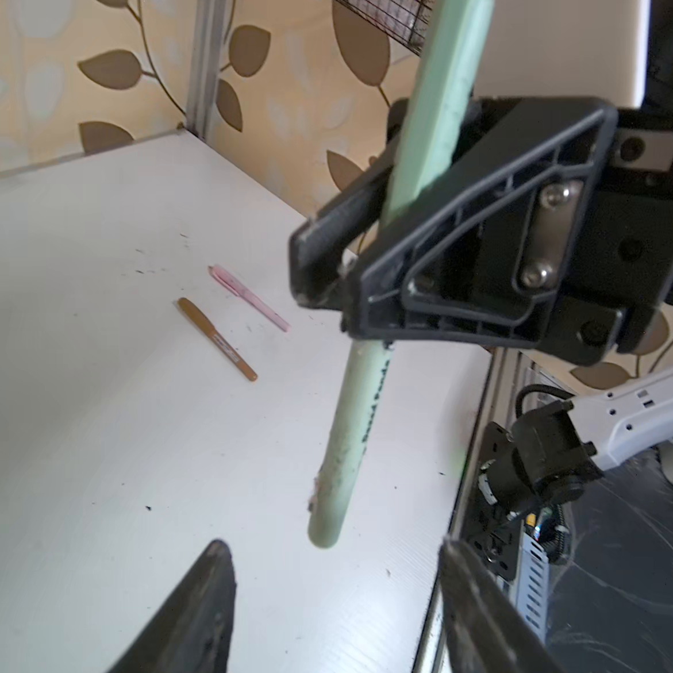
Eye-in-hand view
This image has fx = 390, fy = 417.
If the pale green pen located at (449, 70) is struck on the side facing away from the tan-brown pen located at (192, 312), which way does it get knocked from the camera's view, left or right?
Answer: left
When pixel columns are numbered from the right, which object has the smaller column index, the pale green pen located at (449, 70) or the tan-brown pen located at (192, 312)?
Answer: the pale green pen
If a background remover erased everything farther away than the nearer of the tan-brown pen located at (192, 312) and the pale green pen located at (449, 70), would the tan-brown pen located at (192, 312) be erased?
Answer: yes
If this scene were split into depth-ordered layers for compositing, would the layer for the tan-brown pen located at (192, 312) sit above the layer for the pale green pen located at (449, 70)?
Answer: no
